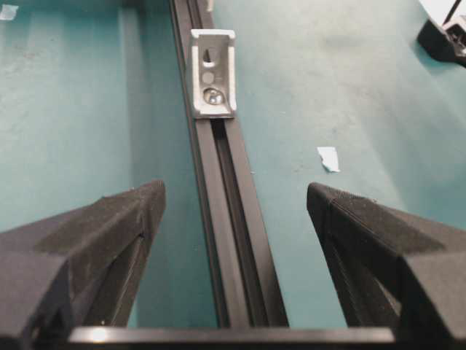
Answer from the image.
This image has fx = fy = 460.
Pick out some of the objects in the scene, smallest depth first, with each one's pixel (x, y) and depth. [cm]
black metal part: [246, 287], 15.5 cm
silver metal bracket: [210, 73], 20.9 cm
white paper scrap: [328, 154], 25.1 cm

